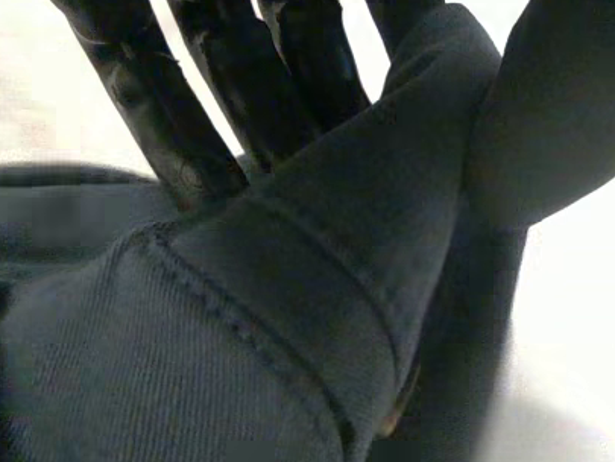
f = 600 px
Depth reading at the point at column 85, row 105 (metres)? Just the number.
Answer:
0.676
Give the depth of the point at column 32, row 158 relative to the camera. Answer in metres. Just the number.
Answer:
0.649
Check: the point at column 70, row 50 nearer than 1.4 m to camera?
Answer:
yes
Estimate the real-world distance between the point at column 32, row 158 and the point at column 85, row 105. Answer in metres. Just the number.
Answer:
0.080
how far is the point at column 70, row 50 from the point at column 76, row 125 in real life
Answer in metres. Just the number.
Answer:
0.080
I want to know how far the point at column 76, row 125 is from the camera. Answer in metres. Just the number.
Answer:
0.671
